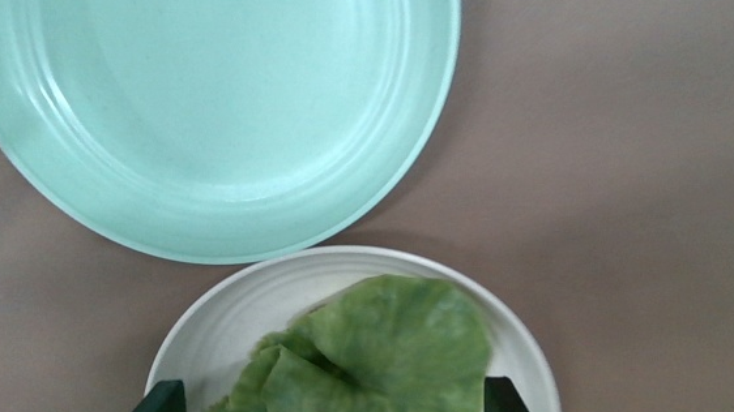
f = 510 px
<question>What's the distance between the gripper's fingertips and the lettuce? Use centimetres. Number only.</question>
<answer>6.7</answer>
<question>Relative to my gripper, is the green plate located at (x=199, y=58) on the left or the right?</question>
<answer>left</answer>
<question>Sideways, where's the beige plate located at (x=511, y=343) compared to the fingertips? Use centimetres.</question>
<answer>7.3 to the right</answer>
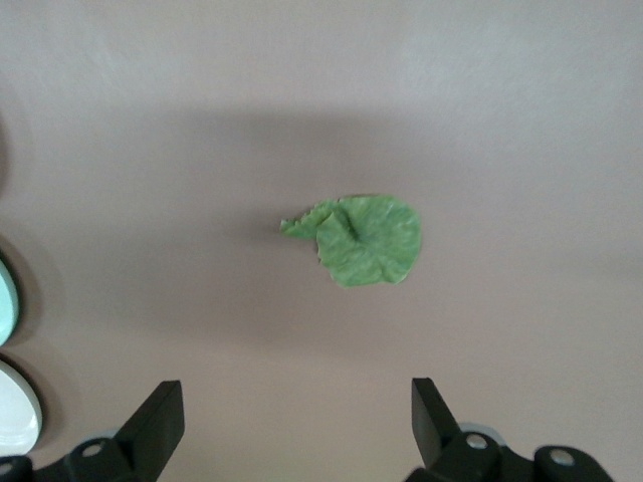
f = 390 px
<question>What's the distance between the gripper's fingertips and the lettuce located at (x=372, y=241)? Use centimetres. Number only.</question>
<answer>26.5</answer>
